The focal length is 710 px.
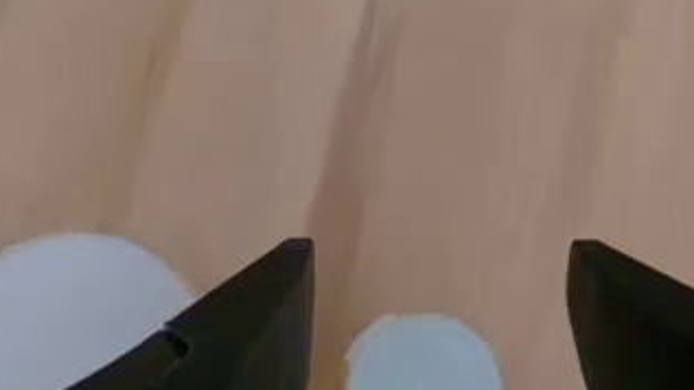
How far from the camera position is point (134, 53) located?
192 millimetres

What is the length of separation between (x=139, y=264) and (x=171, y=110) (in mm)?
80

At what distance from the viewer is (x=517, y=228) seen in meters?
0.190

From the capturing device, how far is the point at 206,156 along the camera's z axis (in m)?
0.188

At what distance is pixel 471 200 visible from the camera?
0.190 m

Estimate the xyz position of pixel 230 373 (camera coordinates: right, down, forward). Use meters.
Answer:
(-0.010, 0.016, 0.067)

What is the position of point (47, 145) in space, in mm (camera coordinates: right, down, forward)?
(-76, -13, 186)

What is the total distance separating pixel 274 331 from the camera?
81mm

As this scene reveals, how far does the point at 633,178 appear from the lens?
0.637 feet

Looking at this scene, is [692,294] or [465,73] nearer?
[692,294]

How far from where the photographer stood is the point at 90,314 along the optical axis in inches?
4.58

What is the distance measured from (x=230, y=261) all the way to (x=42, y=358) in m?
0.072

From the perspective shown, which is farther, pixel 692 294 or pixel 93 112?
pixel 93 112

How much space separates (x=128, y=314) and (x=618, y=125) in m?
0.142

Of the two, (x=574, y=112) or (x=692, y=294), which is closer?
(x=692, y=294)

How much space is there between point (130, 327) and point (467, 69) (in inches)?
4.70

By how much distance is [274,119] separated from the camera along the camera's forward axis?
0.191 m

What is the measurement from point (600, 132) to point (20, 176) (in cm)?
15.4

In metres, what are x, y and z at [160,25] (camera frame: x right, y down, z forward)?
(-0.050, -0.046, 0.194)

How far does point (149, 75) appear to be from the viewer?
19.1 cm

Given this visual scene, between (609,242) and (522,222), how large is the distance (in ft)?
0.081
